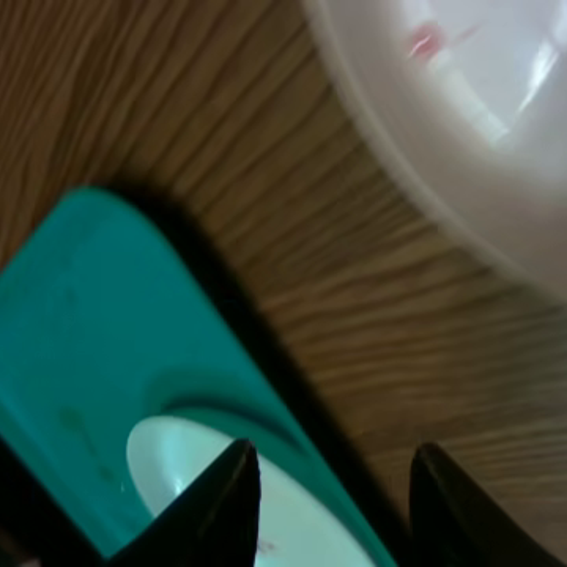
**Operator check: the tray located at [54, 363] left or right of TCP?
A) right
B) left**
B

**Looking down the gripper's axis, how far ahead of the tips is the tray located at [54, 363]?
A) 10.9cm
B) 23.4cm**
B

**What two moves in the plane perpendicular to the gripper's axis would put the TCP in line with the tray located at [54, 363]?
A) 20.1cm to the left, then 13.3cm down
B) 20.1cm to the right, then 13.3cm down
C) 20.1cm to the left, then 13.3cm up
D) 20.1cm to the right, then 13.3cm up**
A

